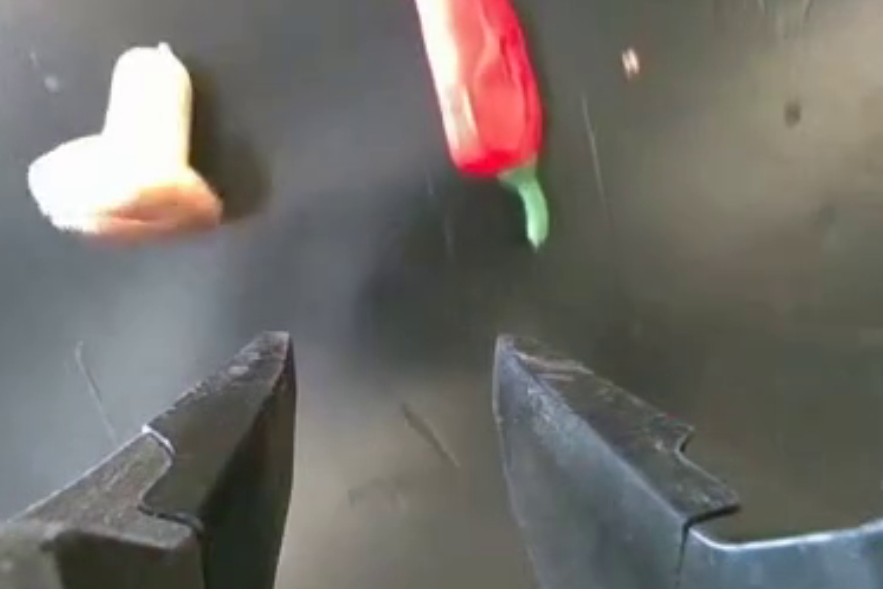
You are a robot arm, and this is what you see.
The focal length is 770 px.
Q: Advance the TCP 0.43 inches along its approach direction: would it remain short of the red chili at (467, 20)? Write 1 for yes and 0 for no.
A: 1
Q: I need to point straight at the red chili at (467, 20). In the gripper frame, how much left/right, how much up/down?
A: 0.4 inches to the right, 1.9 inches up
